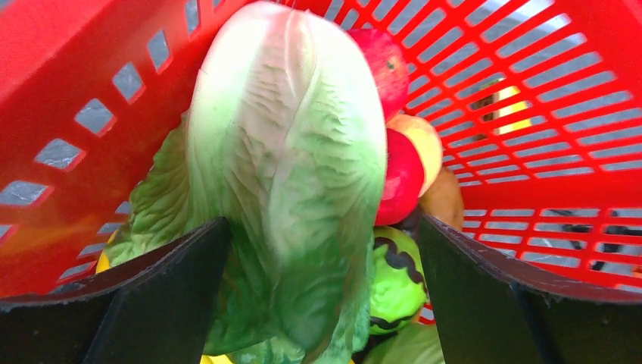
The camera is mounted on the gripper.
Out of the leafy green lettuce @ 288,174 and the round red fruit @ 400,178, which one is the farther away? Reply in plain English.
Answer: It's the round red fruit.
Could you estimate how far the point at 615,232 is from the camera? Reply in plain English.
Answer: 244 mm or so.
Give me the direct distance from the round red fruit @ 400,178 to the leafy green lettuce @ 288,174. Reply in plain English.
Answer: Looks like 108 mm.
